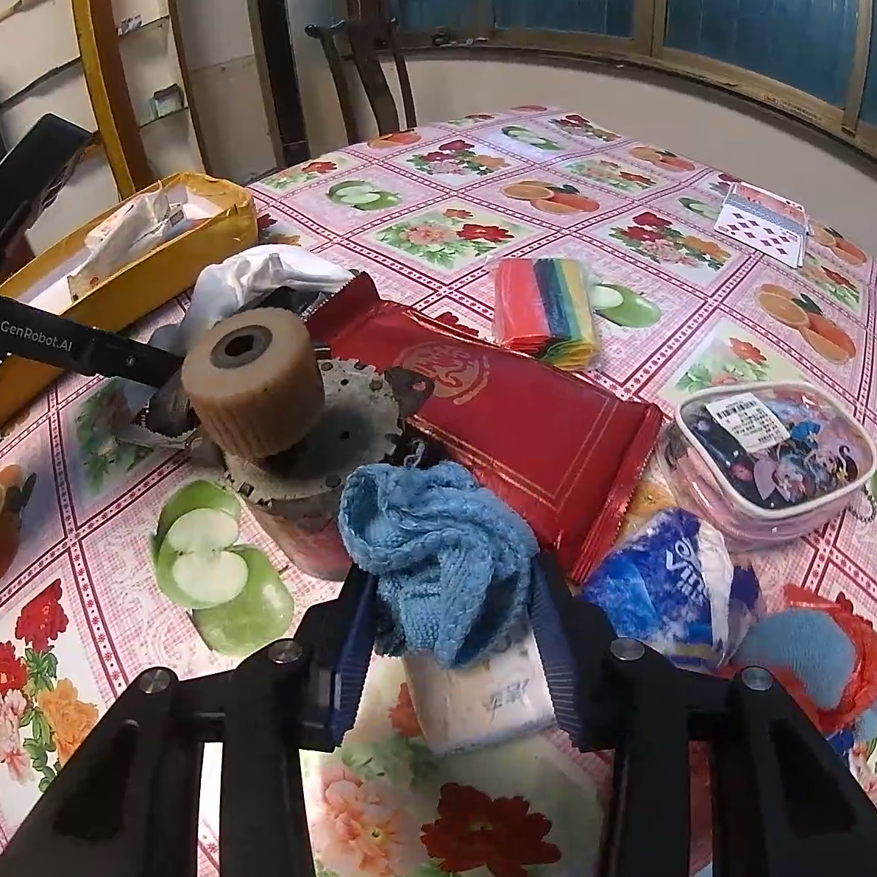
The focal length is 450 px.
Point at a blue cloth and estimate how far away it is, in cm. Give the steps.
Pixel: (449, 553)
Endpoints: (436, 466), (442, 666)
Size in pixels = √((442 − 436)² + (666 − 466)²) = 200 px
Physical size ≈ 5.0 cm
Depth = focal length × physical size ÷ size in pixels = 450 × 5.0 ÷ 200 = 11.2 cm
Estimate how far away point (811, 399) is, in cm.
16.0
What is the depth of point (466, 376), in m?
0.178
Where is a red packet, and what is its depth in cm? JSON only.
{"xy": [563, 450], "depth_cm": 16.0}
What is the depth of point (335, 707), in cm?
6.9
